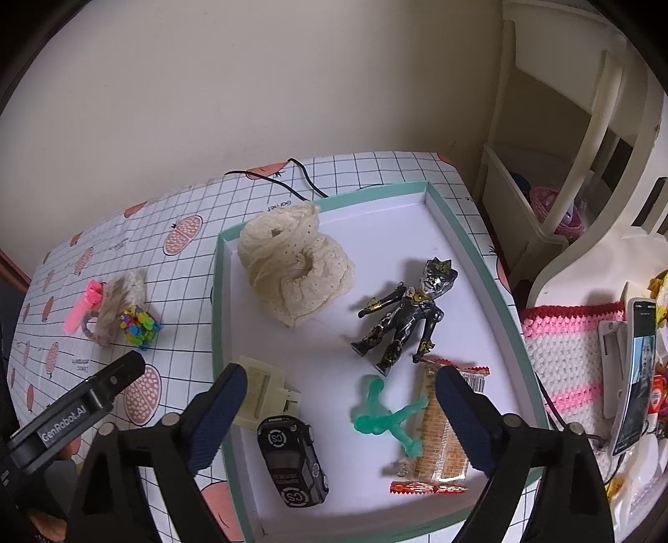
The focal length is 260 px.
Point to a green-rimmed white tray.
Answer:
(376, 514)

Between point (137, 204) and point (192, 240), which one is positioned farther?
point (137, 204)

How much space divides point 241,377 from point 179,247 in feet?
0.887

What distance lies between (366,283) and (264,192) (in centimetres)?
19.8

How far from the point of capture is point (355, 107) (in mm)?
304

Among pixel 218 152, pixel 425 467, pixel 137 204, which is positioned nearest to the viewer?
pixel 425 467

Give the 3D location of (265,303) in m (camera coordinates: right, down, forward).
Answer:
(-0.060, 0.008, 0.207)

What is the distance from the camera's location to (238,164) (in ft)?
1.240

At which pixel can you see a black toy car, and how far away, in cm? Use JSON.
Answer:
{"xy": [292, 460], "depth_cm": 12.7}

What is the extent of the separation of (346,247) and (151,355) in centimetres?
23.6

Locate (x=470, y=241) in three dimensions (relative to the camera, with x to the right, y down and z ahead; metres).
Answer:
(0.114, -0.045, 0.198)

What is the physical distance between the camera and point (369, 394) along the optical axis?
0.173 metres

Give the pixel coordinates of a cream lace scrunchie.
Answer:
(292, 267)

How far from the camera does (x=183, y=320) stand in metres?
0.231

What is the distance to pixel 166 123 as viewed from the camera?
279 millimetres

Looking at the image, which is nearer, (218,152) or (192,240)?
(192,240)

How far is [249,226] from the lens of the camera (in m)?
0.218

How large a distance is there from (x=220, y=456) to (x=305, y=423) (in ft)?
0.273

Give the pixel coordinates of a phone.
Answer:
(639, 376)

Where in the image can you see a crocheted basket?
[572, 355]

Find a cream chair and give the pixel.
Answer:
(564, 167)

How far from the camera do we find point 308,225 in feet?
0.635

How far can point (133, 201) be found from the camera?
15.34 inches
